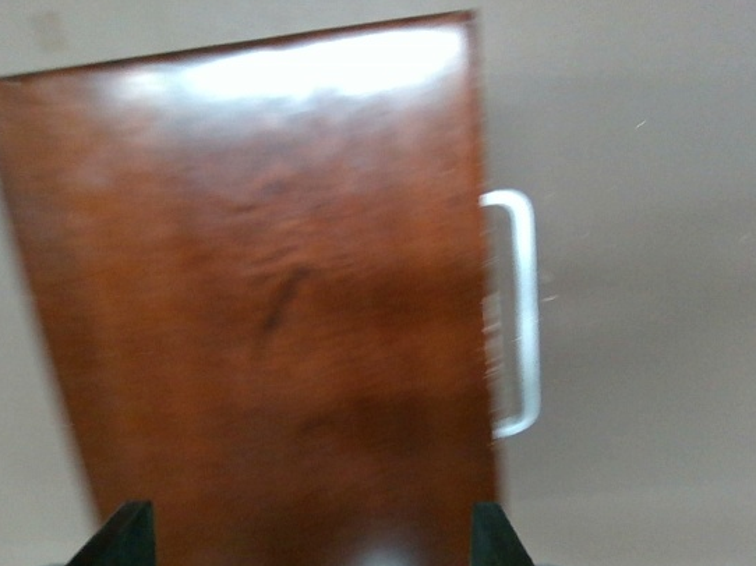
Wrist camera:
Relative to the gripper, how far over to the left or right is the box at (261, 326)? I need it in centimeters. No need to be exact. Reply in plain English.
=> My estimate is 4cm left.
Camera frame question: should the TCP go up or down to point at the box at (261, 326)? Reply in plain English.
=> Looks like up.
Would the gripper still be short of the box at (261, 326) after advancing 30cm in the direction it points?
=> No.
